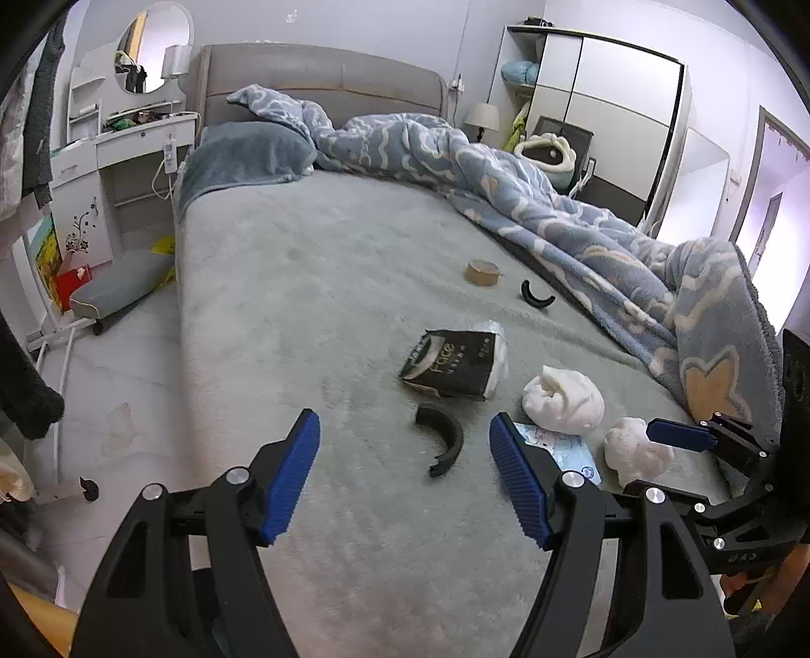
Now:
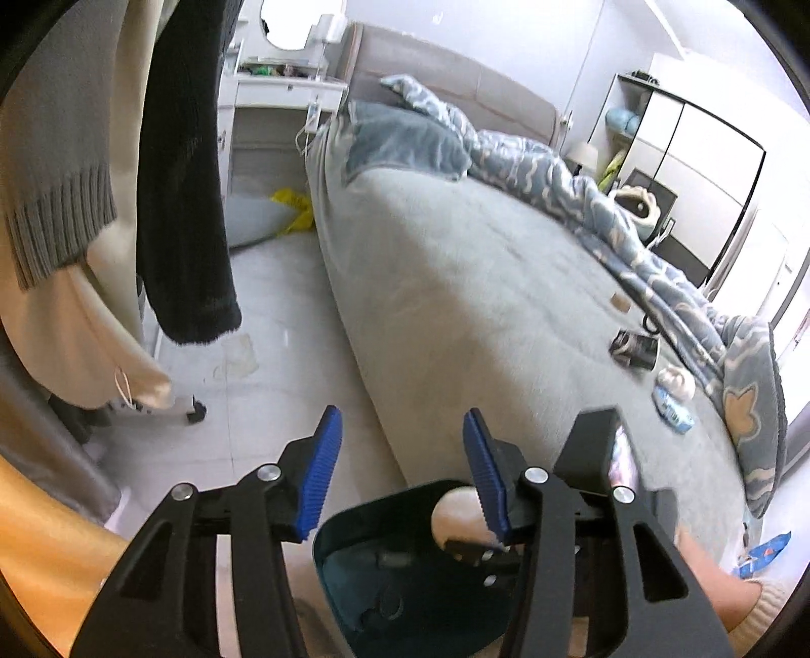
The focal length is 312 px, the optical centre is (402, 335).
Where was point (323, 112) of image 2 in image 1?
[179, 148]
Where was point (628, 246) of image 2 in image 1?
[503, 193]
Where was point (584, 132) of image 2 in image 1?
[480, 94]
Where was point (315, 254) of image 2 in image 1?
hidden
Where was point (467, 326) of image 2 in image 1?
[189, 384]
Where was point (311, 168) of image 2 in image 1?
[175, 209]
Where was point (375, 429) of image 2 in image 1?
hidden
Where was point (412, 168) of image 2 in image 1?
[242, 183]
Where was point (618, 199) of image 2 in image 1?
[526, 151]
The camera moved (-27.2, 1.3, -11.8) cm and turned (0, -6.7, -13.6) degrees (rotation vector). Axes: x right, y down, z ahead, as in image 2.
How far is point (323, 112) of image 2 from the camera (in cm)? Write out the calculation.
Same point in image 1: (179, 148)
Lens distortion: too large to triangulate
Estimated depth ≈ 111.5 cm
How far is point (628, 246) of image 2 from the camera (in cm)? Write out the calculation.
Same point in image 1: (503, 193)
Lens distortion: too large to triangulate
Estimated depth ≈ 65.7 cm
